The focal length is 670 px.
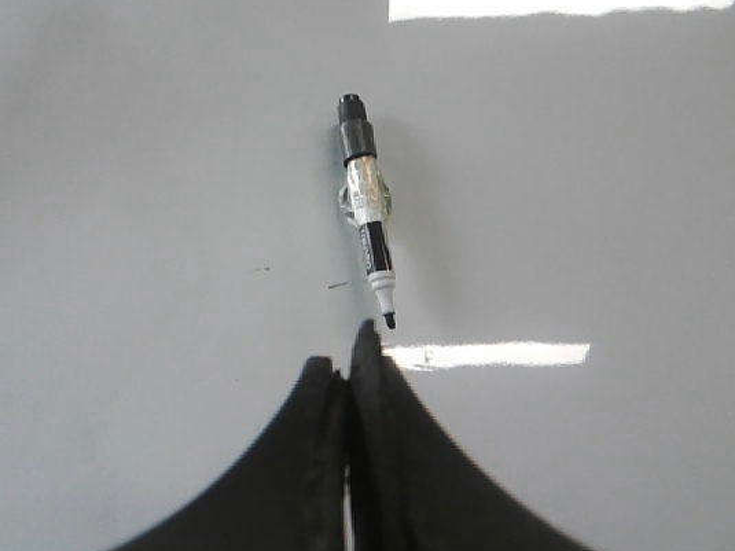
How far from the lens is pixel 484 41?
0.425 meters

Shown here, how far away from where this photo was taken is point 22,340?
0.371 meters

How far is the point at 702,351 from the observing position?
39.2cm

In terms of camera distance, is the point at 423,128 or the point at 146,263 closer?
the point at 146,263

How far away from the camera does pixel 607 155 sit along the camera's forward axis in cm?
41.4

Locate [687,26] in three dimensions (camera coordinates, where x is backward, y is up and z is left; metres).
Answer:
(-0.436, 0.160, -0.206)

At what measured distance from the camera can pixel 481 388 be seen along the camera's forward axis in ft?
1.249

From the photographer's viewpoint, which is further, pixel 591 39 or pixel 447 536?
pixel 591 39

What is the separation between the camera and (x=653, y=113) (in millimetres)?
422

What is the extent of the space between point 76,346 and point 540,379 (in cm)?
25.8

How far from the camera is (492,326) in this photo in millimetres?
388

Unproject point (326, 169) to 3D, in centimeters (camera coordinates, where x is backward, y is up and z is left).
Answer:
(-40.1, 6.4, 2.5)

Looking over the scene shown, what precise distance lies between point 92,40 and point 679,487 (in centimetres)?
42.6

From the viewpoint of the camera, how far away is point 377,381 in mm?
106

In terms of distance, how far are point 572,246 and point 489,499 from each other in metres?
0.343

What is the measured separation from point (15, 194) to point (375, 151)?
0.210 m

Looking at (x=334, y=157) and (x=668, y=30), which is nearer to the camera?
(x=334, y=157)

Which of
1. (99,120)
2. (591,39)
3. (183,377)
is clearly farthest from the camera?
(591,39)

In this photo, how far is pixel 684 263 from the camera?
40.2 cm

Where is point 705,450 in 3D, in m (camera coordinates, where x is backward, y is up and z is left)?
(-0.380, -0.095, -0.185)

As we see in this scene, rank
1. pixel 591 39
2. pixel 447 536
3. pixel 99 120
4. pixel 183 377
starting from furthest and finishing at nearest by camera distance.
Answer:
pixel 591 39
pixel 99 120
pixel 183 377
pixel 447 536

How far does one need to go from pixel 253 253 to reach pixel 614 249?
0.696 ft

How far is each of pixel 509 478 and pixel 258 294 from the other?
0.558 feet
